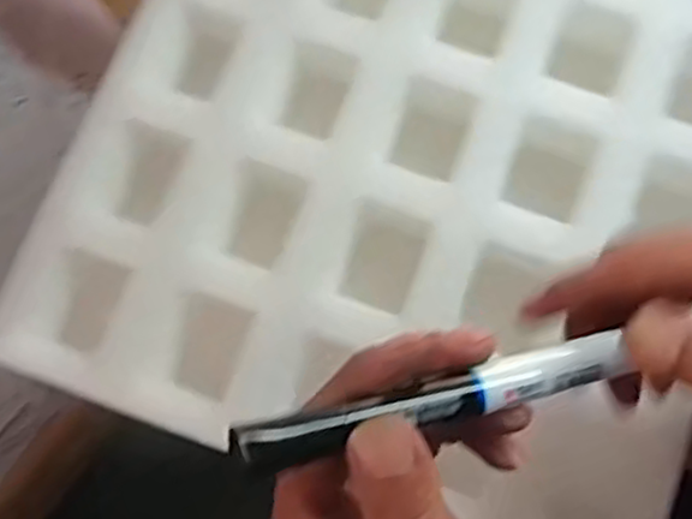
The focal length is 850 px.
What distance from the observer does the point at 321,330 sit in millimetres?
411

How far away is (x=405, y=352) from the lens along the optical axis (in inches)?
10.11

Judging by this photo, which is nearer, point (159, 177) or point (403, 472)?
point (403, 472)

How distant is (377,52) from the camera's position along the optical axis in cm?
43.4

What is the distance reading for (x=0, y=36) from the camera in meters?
0.791

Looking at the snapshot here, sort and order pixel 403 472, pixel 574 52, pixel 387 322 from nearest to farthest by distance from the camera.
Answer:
pixel 403 472
pixel 387 322
pixel 574 52

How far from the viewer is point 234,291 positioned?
0.414 meters

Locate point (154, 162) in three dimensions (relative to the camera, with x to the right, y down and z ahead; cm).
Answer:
(-9.4, -5.0, 43.3)

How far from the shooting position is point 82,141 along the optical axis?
1.457 ft

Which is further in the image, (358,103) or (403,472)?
(358,103)

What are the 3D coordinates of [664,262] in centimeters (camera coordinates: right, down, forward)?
(10.6, 0.1, 27.2)

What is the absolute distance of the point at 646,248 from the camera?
275mm

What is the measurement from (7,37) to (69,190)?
419mm

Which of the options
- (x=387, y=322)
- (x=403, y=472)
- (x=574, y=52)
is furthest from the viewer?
(x=574, y=52)

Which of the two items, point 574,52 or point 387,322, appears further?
point 574,52

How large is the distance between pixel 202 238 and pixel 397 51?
137 millimetres

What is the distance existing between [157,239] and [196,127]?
0.193ft

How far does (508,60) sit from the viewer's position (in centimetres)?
42.4

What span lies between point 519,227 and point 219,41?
0.183 meters

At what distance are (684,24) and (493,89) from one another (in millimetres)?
105

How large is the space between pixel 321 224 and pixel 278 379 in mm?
76

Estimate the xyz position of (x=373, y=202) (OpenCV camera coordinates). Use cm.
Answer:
(1.4, -2.9, 41.6)

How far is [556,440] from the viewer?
16.17 inches
